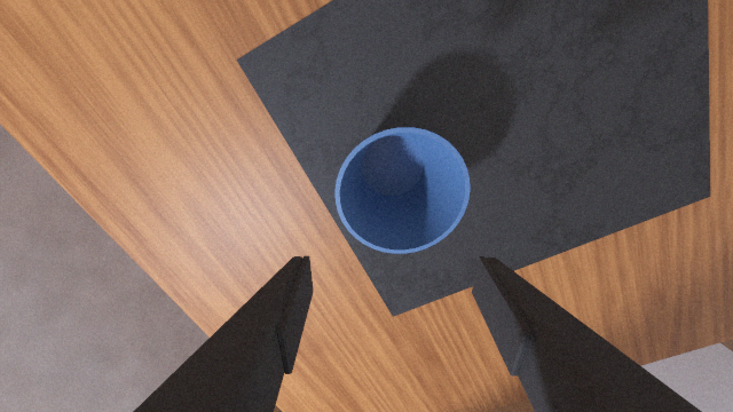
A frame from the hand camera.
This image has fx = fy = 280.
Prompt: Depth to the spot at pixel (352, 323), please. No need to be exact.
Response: Somewhere near 32 cm.

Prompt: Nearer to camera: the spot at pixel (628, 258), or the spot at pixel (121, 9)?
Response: The spot at pixel (121, 9) is the nearer one.

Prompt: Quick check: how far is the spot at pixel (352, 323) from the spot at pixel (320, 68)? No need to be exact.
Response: Roughly 27 cm.

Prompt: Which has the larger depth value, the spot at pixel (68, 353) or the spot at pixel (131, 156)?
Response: The spot at pixel (68, 353) is further.

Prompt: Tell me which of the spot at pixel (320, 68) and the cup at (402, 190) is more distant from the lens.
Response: I think the cup at (402, 190).

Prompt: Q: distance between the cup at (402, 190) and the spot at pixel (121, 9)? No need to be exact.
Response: approx 25 cm

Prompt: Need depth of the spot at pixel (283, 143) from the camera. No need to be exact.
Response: Close to 24 cm.

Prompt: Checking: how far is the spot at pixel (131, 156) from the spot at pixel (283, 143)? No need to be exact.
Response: approx 14 cm

